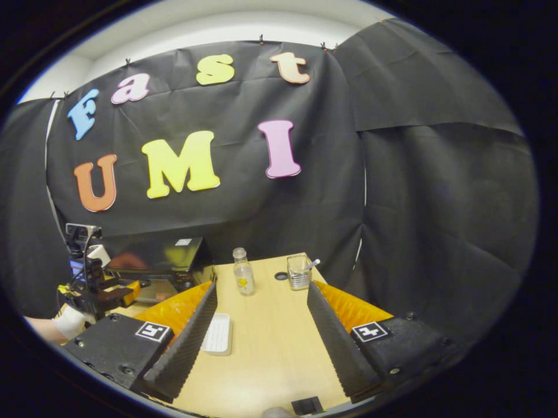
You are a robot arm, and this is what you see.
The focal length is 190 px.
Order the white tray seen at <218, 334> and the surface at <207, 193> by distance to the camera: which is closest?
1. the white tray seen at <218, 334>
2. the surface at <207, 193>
1
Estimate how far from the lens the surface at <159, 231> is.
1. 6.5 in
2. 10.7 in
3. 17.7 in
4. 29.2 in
4
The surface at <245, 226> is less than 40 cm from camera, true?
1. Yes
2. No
2
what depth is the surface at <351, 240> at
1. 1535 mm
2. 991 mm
2
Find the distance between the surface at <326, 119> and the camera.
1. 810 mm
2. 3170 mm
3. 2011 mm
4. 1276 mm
1
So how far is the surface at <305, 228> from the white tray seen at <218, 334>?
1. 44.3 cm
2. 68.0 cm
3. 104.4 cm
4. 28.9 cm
2
